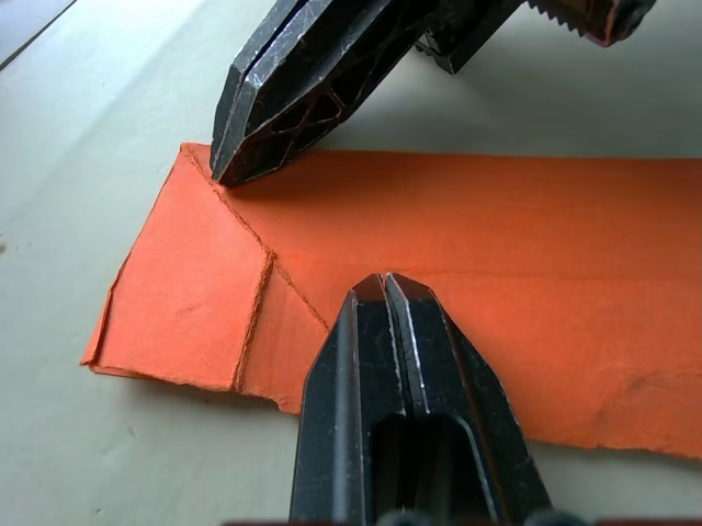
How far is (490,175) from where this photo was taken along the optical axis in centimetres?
11.4

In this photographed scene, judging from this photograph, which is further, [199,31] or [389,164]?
[199,31]

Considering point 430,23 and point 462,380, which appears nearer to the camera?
point 462,380

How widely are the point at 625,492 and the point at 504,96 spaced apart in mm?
104

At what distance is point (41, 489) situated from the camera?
8.7 cm

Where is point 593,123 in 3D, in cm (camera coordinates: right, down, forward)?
(6.8, -3.9, 11.9)

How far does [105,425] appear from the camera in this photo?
0.301 feet

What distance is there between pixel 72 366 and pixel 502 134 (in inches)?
4.93

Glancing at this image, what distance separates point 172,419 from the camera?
0.091 meters

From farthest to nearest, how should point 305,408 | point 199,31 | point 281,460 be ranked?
1. point 199,31
2. point 281,460
3. point 305,408

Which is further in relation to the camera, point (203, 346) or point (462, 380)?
point (203, 346)

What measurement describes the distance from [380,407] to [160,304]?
0.062 metres

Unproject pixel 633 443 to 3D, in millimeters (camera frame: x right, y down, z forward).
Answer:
(52, 33, 78)

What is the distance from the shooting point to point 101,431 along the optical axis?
0.300 ft

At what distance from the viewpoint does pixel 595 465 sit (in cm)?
7.8

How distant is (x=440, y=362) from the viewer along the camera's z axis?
6.5cm

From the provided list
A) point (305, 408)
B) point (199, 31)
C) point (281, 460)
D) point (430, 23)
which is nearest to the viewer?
point (305, 408)

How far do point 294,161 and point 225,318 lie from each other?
0.165 ft

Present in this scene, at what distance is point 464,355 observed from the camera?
0.070m

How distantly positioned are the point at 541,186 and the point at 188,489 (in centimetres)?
10.7

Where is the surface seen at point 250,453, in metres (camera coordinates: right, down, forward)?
(-0.020, 0.038, 0.086)

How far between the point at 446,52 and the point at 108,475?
13.6cm

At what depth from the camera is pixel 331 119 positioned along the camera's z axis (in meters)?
0.112
